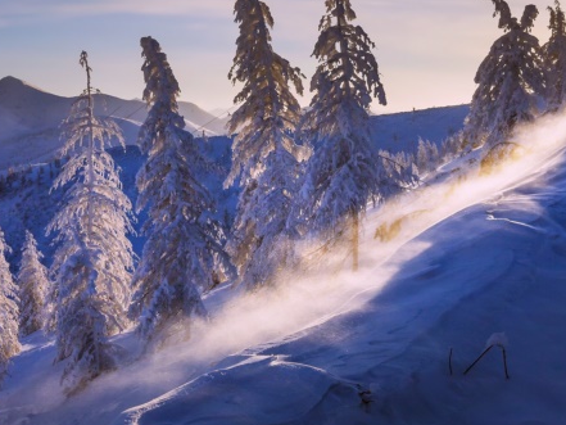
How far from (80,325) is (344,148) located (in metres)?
11.4

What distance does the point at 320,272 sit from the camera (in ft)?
54.6

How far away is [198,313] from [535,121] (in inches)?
805

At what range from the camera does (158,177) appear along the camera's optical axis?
17.3m

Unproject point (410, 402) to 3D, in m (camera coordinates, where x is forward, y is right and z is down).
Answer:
(4.61, 1.23, 1.83)

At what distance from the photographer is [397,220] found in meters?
21.6

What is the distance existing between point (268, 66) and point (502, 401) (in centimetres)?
1540

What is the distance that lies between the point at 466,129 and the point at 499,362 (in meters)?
27.0

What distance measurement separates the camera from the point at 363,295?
7914 mm

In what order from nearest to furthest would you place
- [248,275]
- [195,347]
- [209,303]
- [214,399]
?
[214,399], [195,347], [248,275], [209,303]

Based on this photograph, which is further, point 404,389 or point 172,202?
point 172,202

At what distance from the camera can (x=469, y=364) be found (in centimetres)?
522

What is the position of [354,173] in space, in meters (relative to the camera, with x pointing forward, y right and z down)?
(15.56, 2.35, -1.25)

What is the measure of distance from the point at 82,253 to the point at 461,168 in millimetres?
22345

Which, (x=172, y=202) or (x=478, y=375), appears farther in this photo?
(x=172, y=202)

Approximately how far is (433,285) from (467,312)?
1.25 metres

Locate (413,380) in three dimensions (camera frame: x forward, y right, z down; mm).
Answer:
(4836, 1331, 1700)

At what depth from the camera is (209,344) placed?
14.9 metres

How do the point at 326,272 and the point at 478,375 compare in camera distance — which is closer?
the point at 478,375

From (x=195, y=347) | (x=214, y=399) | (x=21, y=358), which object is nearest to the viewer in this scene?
(x=214, y=399)

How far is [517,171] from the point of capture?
20197 mm

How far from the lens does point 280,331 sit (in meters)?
10.6

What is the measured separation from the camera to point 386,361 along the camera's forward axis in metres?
5.17
